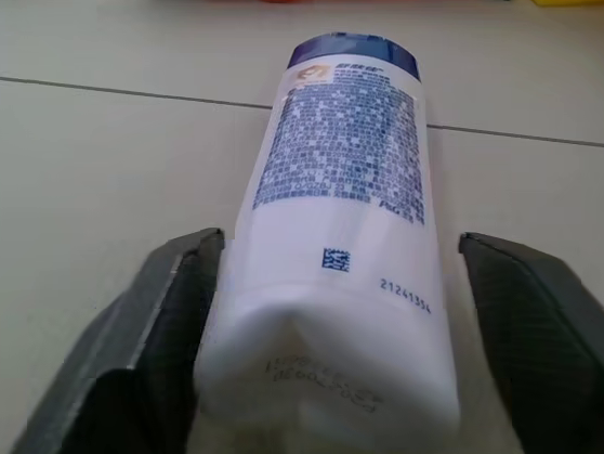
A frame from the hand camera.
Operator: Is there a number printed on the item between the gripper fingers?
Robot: Yes, there is.
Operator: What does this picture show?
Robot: A white bottle with a dark blue cap and blue printed text lies on a pale tiled surface between two dark gripper fingers.
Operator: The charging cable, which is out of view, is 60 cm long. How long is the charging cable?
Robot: 60 cm
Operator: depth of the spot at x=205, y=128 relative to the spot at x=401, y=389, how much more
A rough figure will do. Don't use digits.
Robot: Eighty-nine millimetres.
